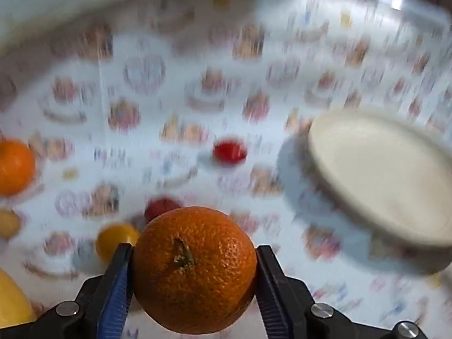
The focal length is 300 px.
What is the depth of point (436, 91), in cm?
33.6
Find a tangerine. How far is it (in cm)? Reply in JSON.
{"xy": [193, 261], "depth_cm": 10.1}
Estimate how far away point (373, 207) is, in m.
0.22
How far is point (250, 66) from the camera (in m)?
0.26
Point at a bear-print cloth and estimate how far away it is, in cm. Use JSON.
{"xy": [122, 102], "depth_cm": 25.9}
